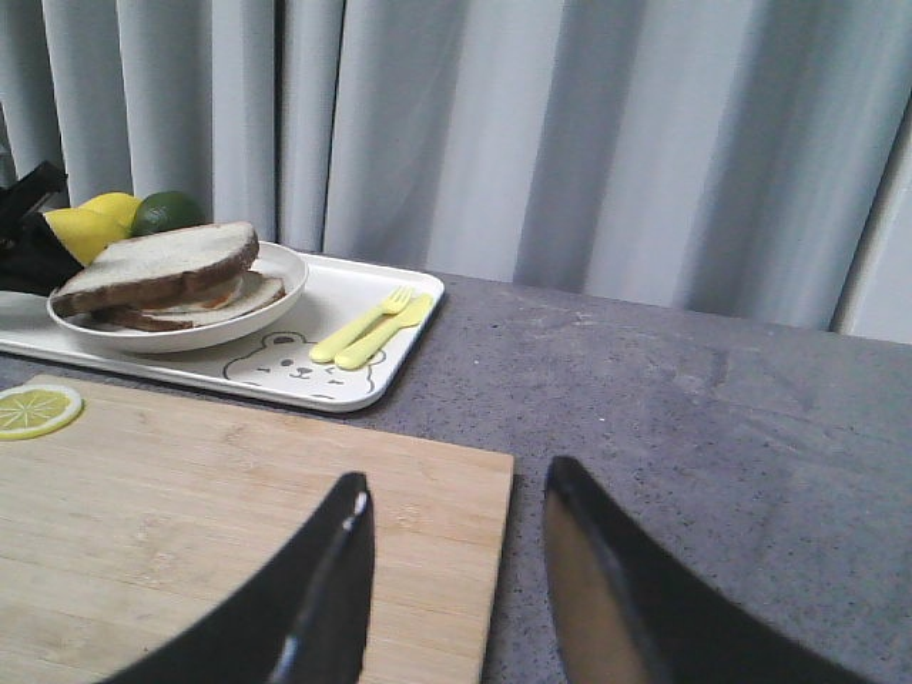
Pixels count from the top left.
For the tray at column 267, row 366, what's the left/right correction for the gripper? Reply in plain English.
Centering the tool tip on the tray at column 267, row 366 calls for a sideways translation of 14.7 centimetres left.
fingertips to the tray at column 267, row 366, forward component along the approach axis only? Reply in plain English.
Along where the gripper points, the separation between its tips and the tray at column 267, row 366 is 39.2 centimetres.
